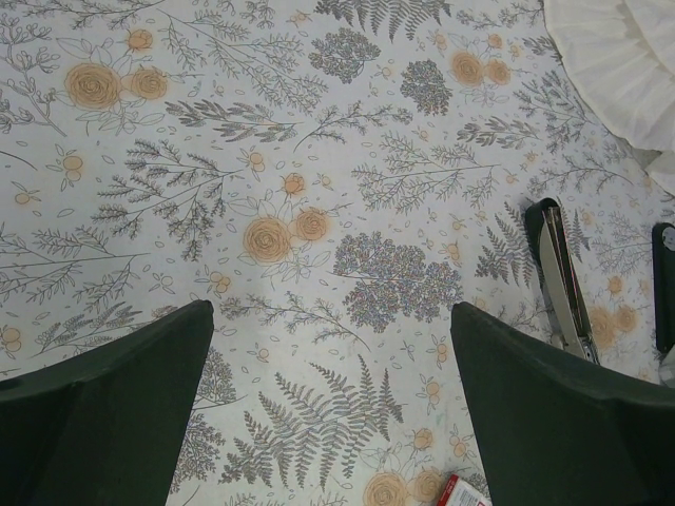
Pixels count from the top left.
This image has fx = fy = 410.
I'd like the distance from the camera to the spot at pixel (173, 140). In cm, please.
33.3 cm
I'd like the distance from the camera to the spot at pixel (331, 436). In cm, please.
33.6 cm
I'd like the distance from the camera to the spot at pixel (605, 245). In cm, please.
46.0 cm
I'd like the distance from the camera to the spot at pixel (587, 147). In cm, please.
47.6 cm
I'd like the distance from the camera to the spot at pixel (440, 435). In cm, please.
36.5 cm
